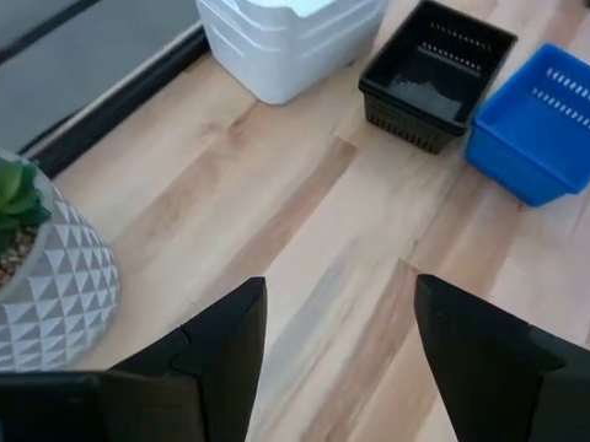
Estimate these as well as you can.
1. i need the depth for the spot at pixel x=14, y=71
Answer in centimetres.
144 centimetres
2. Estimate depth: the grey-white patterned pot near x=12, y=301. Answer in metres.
0.22 metres
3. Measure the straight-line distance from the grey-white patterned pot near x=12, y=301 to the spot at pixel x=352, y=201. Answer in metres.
0.28 metres
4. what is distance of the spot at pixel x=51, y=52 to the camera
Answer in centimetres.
150 centimetres
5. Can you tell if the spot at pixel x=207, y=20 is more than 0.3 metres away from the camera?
Yes
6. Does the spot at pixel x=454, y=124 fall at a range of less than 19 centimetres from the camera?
No
